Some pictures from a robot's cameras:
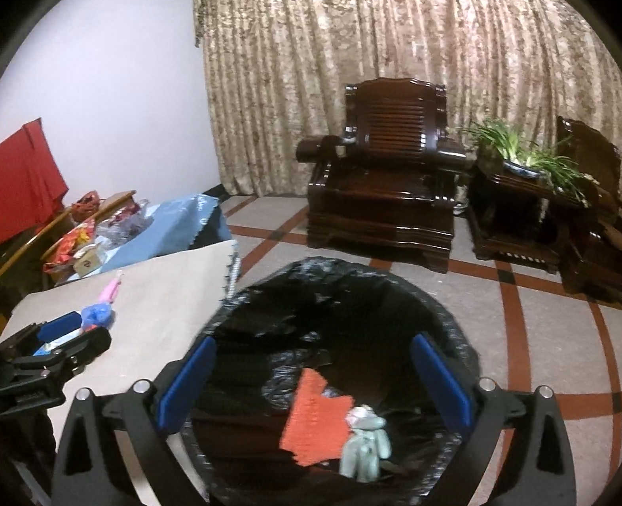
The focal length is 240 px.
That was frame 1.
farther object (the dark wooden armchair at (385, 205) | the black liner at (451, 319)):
dark wooden armchair
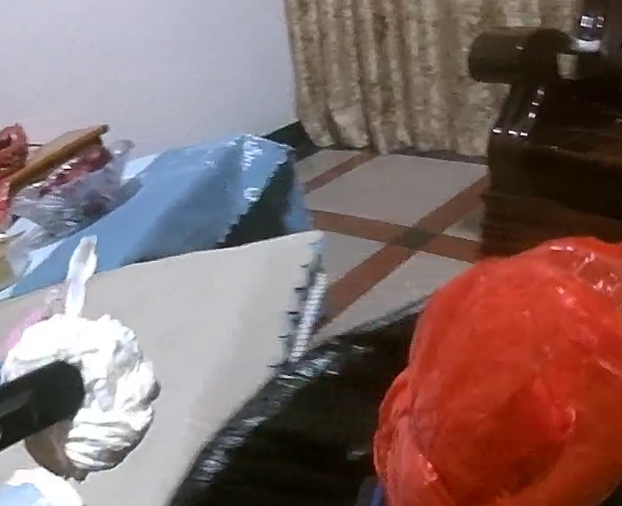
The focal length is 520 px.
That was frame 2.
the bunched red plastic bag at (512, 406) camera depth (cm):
6.7
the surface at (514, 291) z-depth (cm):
7.5
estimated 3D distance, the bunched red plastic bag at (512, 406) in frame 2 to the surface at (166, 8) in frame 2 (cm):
241.0
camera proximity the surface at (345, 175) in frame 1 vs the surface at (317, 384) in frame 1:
surface at (317, 384) in frame 1
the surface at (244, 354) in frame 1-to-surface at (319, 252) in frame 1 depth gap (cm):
106.8
